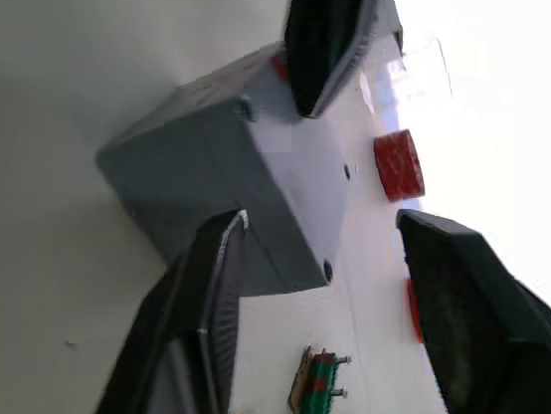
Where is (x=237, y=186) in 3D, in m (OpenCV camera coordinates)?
(-0.011, -0.006, 0.108)

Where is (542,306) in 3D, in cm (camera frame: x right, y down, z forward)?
(4.3, 1.6, 6.4)

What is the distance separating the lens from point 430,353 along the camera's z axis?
80mm

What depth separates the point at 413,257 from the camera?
0.090 metres

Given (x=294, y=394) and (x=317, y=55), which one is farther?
(x=294, y=394)

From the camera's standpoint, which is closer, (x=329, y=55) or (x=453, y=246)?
(x=453, y=246)

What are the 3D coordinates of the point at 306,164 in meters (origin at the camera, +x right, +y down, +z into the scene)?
(0.010, -0.014, 0.128)

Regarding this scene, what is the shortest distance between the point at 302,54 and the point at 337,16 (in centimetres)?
1.6

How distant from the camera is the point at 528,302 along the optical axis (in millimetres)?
63

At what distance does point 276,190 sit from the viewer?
106 millimetres

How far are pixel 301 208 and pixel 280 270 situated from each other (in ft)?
0.068

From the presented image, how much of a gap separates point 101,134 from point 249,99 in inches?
2.50

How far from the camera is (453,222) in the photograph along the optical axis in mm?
86

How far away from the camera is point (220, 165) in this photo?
10.6 cm

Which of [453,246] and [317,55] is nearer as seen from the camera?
[453,246]

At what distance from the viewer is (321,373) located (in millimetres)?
217

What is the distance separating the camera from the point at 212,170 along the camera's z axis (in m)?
0.108

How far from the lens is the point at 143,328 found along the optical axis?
6.2 cm

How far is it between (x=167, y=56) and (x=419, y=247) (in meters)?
0.141

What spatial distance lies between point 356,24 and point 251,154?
5.3 cm

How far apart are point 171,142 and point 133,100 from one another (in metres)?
0.056

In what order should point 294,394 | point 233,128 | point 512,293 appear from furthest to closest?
1. point 294,394
2. point 233,128
3. point 512,293

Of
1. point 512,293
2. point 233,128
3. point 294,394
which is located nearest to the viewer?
point 512,293
